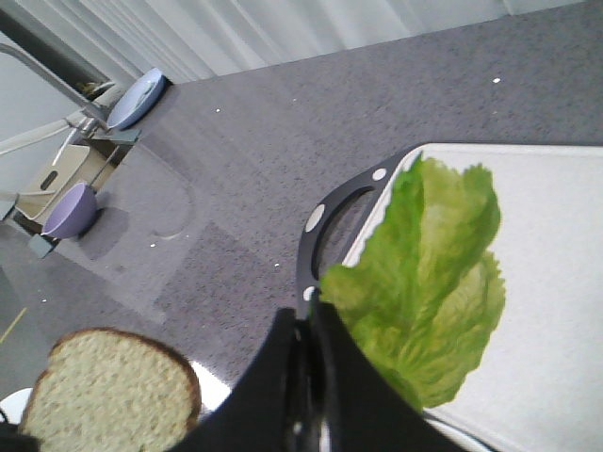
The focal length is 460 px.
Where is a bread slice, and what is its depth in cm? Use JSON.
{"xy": [114, 391], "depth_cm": 28.5}
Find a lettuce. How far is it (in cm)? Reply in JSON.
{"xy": [419, 303], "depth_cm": 14.3}
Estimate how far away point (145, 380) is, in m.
0.284
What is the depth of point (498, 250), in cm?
35.9
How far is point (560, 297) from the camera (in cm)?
31.0
